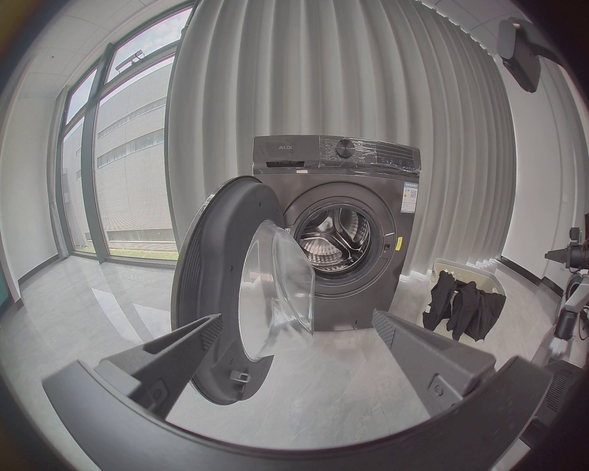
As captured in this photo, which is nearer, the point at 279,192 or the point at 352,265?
the point at 279,192

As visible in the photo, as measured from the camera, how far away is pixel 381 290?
0.61m

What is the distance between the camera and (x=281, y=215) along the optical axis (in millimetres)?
438

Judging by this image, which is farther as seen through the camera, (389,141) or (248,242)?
(389,141)

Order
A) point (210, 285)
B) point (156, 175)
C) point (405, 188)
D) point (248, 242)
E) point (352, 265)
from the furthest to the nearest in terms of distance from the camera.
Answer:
point (156, 175) → point (352, 265) → point (405, 188) → point (248, 242) → point (210, 285)

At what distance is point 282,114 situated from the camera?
2.532 ft

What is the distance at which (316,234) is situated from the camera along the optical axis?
2.829ft

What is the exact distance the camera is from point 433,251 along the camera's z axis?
1013 mm

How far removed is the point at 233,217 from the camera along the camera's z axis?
17.9cm

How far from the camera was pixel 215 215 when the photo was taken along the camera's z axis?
168 millimetres

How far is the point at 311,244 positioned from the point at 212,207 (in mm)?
725

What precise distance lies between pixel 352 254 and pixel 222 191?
0.82m

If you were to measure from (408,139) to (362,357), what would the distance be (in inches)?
48.57

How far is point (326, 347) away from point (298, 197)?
66.0cm

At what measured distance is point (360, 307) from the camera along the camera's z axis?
2.111ft

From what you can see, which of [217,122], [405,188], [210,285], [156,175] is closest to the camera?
[210,285]

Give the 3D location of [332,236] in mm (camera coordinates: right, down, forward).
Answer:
(212, 7, 855)

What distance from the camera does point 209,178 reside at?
2.760 feet

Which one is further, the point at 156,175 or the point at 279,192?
the point at 156,175

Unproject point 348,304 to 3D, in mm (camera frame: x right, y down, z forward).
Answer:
(237, 299, 640)

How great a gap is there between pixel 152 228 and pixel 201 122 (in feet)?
3.68

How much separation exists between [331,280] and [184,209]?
977 millimetres

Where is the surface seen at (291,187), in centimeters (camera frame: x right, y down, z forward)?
(-0.9, -15.3, 50.3)
